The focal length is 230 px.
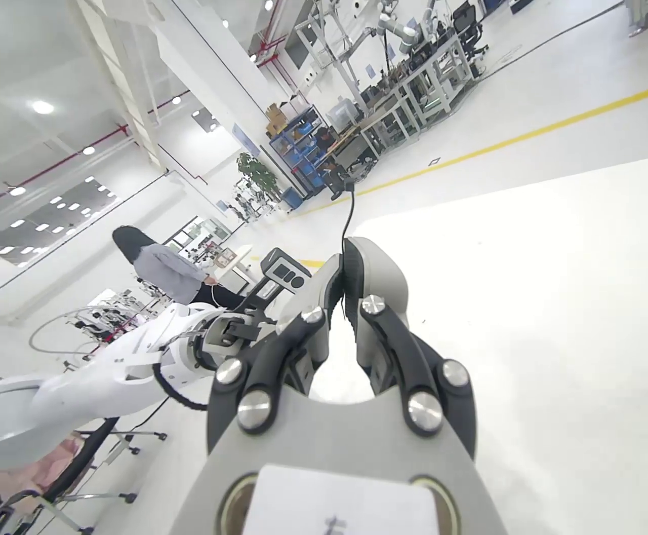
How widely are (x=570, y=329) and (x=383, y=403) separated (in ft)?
1.16

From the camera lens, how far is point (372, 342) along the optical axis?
0.266ft

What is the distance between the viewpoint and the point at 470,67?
140.84 inches

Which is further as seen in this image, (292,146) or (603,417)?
(292,146)

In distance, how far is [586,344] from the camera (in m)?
0.26

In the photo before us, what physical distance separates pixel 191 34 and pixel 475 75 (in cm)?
492.3

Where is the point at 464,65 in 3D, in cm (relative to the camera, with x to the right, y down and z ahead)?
(184.2, -279.8, 342.4)

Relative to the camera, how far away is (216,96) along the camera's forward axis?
4.26 m

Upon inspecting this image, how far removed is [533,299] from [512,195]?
0.906 ft

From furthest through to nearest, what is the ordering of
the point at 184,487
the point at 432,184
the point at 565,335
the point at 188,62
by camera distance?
the point at 188,62
the point at 432,184
the point at 184,487
the point at 565,335

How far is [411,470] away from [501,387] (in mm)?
323

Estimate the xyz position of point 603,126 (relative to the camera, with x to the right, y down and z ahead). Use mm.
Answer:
(1654, -788, 1432)

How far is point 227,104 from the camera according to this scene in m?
4.36

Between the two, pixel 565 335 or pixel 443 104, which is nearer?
pixel 565 335

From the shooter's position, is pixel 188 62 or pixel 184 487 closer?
pixel 184 487

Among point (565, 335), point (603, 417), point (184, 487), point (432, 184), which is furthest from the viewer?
point (432, 184)

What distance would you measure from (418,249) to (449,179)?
1.89 m

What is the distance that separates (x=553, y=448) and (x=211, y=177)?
7.87 metres

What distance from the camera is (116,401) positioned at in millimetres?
298

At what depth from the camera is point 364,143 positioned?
4086 millimetres

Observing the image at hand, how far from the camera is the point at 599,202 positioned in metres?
0.37

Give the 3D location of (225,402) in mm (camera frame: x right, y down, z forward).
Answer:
(-32, 41, 61)

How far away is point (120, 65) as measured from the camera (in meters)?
4.47
